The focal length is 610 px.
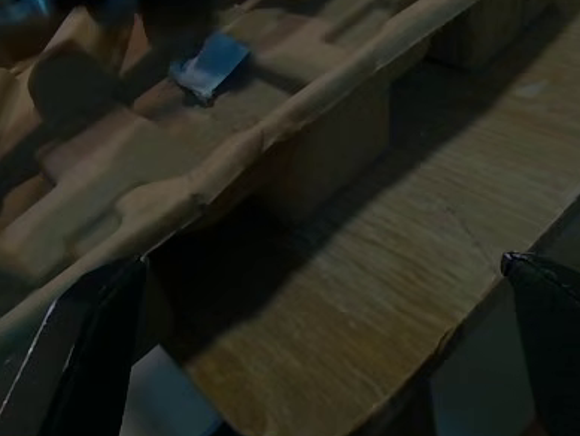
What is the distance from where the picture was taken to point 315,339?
177 mm

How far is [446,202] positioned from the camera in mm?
198

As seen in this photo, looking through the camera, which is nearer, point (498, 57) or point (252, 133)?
point (252, 133)

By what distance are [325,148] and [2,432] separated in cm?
14.5

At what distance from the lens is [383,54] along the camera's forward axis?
0.183 metres

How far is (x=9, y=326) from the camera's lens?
14.2cm

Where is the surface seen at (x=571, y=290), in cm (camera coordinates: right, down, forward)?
(4.1, 1.0, 8.7)

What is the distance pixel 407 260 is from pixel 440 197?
0.089 feet

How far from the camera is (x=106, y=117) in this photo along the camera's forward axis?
0.263 meters

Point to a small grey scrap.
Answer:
(207,67)

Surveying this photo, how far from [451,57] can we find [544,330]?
16.8cm

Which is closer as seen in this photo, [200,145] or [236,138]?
[236,138]

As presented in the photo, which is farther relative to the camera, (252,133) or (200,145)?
(200,145)

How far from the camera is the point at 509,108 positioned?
0.219m

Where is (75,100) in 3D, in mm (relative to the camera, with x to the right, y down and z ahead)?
(-98, -54, 269)

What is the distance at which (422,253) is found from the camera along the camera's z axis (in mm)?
187

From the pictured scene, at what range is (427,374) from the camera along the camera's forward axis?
16.5 cm

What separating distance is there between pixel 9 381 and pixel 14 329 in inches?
3.06
